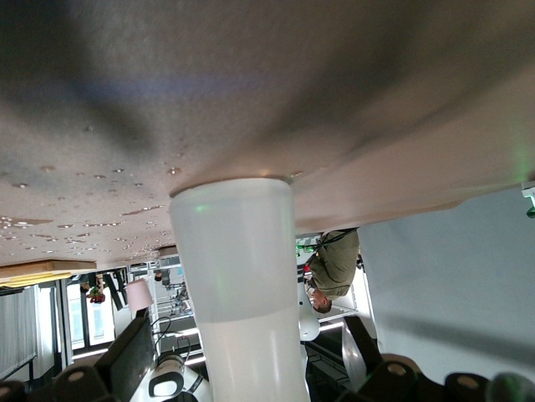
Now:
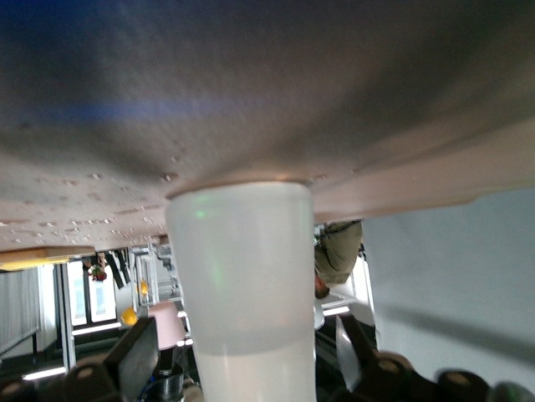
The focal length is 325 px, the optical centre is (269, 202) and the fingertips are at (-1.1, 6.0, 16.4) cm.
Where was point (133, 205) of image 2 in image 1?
[140, 204]
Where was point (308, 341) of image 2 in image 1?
[292, 312]
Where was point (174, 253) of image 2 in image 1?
[179, 248]
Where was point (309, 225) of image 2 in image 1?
[291, 219]
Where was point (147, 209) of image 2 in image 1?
[153, 210]
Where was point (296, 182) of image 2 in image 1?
[277, 179]
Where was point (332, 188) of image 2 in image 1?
[311, 186]
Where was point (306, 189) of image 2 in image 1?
[286, 185]
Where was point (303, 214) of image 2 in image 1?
[285, 209]
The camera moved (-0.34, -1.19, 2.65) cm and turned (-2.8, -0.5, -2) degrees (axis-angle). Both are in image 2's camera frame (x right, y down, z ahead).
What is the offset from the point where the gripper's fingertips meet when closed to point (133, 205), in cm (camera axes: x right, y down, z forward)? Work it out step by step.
Same point in image 1: (140, 204)
Lens distortion: small
Corrected for the turn = (140, 204) rotated by (2.8, 0.5, 2) degrees = (143, 184)
Shift in y = 184 - 205 = -21 px
Pixels from centre = 184 - 202 = -18 px
Depth = (focal length * move down - pixels from centre * move ahead) / shift = (325 * (-1.19) - (-18) * 2.65) / (-21) = (-386.75 - (-47.7)) / (-21) = -339.05 / (-21) = 16.1 cm
Right of the camera = (x - centre x) * depth / focal length = (133 - 269) * 16.1 / 325 = -6.7 cm
Down from the camera = (y - centre y) * depth / focal length = (205 - 202) * 16.1 / 325 = 0.1 cm
From the fingertips = (right, down, depth) - fingertips = (-6.7, 0.1, 16.1) - (-1.1, 6.0, 16.4) = (-5.6, -5.9, -0.3) cm
Between the fingers? no
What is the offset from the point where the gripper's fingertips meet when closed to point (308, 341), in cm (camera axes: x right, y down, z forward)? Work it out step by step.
Same point in image 1: (292, 312)
Lens distortion: small
Corrected for the turn = (292, 312) rotated by (2.8, 0.5, 2) degrees = (291, 295)
Shift in y = 295 - 341 = -46 px
Pixels from centre = 295 - 202 = 93 px
Depth = (focal length * move down - pixels from centre * move ahead) / shift = (325 * (-1.19) - 93 * 2.65) / (-46) = (-386.75 - 246.45) / (-46) = -633.2 / (-46) = 13.8 cm
Right of the camera = (x - centre x) * depth / focal length = (308 - 269) * 13.8 / 325 = 1.7 cm
Down from the camera = (y - centre y) * depth / focal length = (341 - 202) * 13.8 / 325 = 5.9 cm
From the fingertips = (right, down, depth) - fingertips = (1.7, 5.9, 13.8) - (-1.1, 6.0, 16.4) = (2.8, -0.1, -2.6) cm
Between the fingers? maybe
